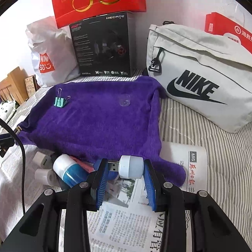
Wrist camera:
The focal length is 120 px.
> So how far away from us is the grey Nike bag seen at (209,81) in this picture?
Maybe 18.7 cm.
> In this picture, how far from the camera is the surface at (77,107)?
29.0 cm.
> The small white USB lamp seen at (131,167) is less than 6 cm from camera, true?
No.
